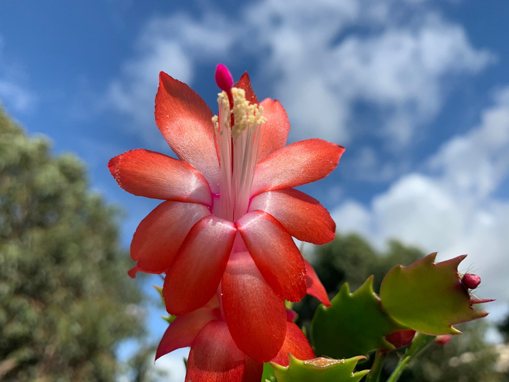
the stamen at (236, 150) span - 0.037 m
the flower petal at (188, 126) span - 0.037 m
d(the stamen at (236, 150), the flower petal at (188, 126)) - 0.015 m
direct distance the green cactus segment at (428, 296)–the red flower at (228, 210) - 0.058 m
